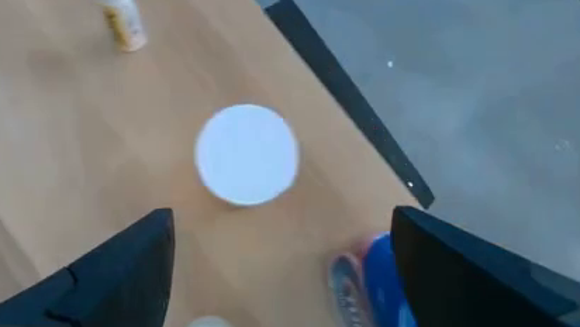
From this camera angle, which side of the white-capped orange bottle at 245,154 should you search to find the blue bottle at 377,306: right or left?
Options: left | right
right
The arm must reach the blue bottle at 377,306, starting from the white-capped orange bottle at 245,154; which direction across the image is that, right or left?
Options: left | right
right
